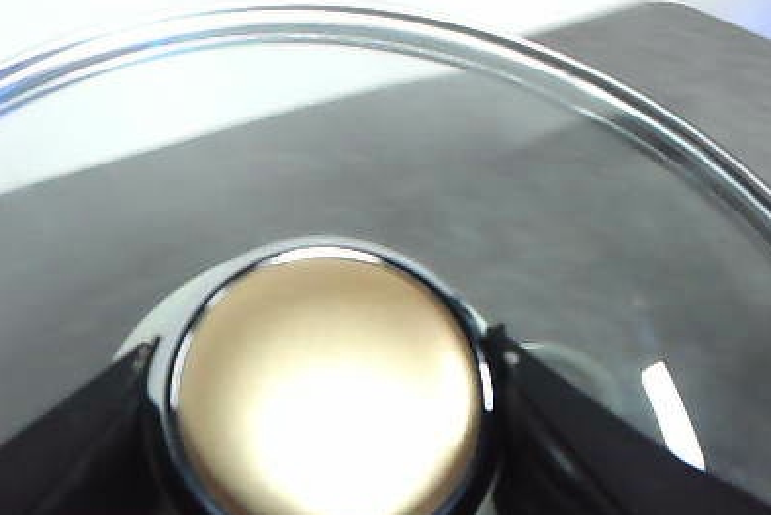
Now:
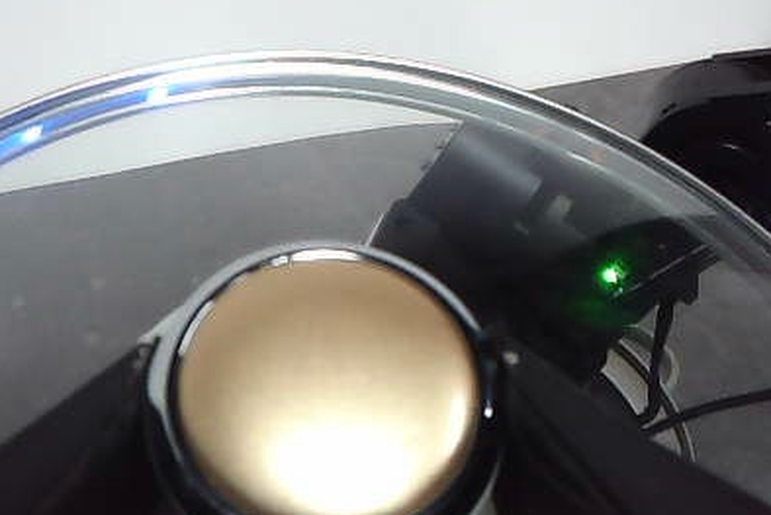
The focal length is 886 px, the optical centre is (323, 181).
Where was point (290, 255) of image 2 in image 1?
moved
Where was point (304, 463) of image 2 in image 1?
moved
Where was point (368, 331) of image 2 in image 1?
moved
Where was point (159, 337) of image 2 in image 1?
on the gripper
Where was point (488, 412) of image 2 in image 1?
on the gripper
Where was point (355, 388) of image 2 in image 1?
moved
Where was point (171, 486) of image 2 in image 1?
on the gripper
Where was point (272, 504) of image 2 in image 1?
moved
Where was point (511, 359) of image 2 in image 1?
on the gripper
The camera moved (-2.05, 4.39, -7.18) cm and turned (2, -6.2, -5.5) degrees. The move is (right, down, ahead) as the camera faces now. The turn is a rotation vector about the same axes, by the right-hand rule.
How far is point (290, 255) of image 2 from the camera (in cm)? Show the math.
In image 1: it moved, so can't triangulate
Estimated depth ≈ 11.1 cm
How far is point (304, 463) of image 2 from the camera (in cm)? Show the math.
In image 1: it moved, so can't triangulate
Estimated depth ≈ 9.3 cm
